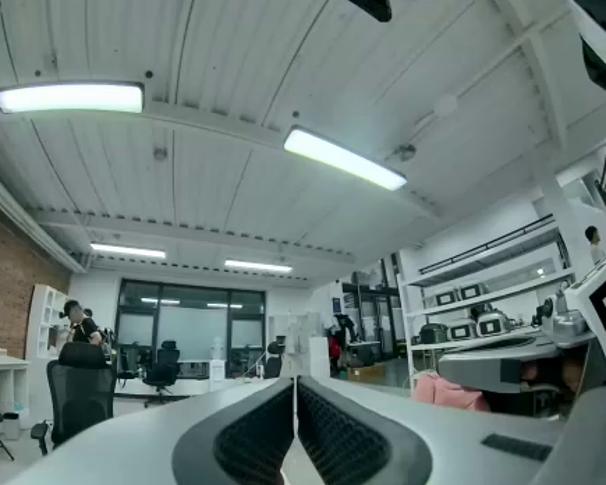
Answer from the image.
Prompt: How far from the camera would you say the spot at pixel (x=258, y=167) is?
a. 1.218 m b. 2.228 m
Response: b

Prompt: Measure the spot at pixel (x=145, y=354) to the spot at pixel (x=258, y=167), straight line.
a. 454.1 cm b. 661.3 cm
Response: a

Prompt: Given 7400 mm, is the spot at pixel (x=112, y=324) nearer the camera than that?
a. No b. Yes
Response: b

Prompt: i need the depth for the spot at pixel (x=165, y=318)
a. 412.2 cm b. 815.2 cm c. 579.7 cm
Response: a

